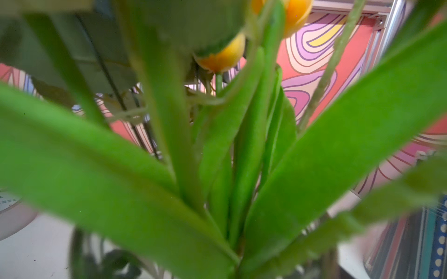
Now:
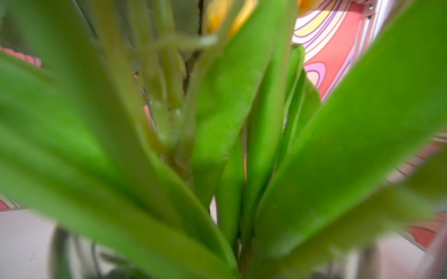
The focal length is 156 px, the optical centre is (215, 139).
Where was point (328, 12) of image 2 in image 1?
[341, 26]
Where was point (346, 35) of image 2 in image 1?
[357, 45]
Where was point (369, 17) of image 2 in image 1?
[379, 31]
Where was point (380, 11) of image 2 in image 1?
[389, 26]
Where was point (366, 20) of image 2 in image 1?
[376, 32]
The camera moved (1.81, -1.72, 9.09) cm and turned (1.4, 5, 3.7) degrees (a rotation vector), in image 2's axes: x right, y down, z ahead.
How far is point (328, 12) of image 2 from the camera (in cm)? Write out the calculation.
In image 1: (341, 26)
Lens distortion: small, but non-square pixels can throw off triangulation
Depth ~ 37.3 cm
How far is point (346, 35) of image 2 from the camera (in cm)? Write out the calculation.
In image 1: (357, 45)
Lens distortion: small, but non-square pixels can throw off triangulation
Depth ~ 39.2 cm
